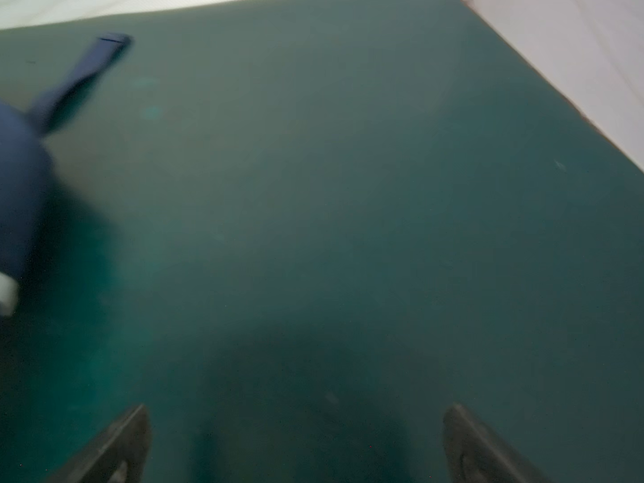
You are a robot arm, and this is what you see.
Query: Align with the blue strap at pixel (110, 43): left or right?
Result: left
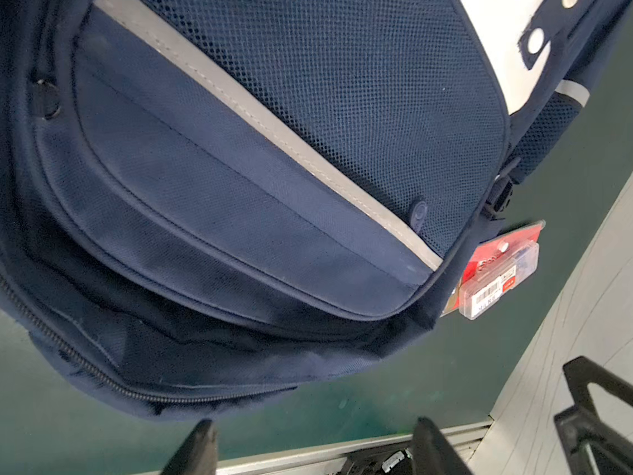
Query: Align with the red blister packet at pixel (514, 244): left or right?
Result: right
